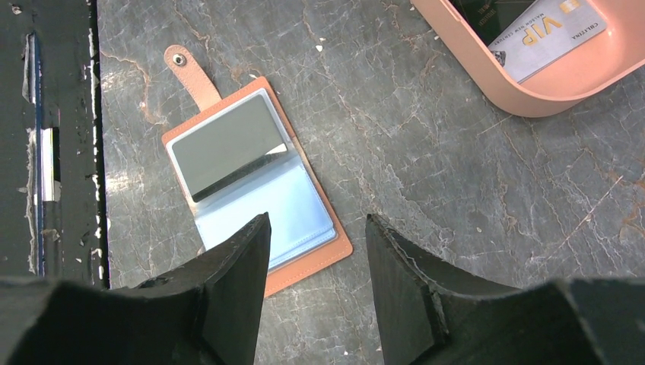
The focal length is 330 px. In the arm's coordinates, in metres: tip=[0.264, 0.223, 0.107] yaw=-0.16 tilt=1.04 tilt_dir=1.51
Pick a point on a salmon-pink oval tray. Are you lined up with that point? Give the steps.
Salmon-pink oval tray: at (610, 55)
Going straight down, the gripper lands at: (339, 224)
Error right in the image: about 0.186 m
Error up in the image: about 0.114 m
Image right, in the arm's axes = (cos(yaw), sin(yaw)) = (cos(-0.16), sin(-0.16)) = (0.987, -0.159)
Image up, in the arm's axes = (-sin(yaw), cos(yaw)) = (0.159, 0.987)
Move = error right * image right + error up * image up = 0.186 * (0.987, -0.159) + 0.114 * (0.159, 0.987) = (0.202, 0.083) m
Goal = tip + move = (0.264, 0.223) + (0.202, 0.083) = (0.466, 0.306) m
Distance to move = sqrt(0.202^2 + 0.083^2) = 0.218 m
Lined up (within 0.02 m)? 0.218 >= 0.02, so no
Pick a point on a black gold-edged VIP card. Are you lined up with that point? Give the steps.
Black gold-edged VIP card: at (489, 15)
Going straight down, the gripper lands at: (339, 224)
Error right in the image: about 0.108 m
Error up in the image: about 0.145 m
Image right, in the arm's axes = (cos(yaw), sin(yaw)) = (cos(-0.16), sin(-0.16)) = (0.987, -0.159)
Image up, in the arm's axes = (-sin(yaw), cos(yaw)) = (0.159, 0.987)
Move = error right * image right + error up * image up = 0.108 * (0.987, -0.159) + 0.145 * (0.159, 0.987) = (0.130, 0.126) m
Goal = tip + move = (0.264, 0.223) + (0.130, 0.126) = (0.394, 0.349) m
Distance to move = sqrt(0.130^2 + 0.126^2) = 0.181 m
Lined up (within 0.02 m)? 0.181 >= 0.02, so no
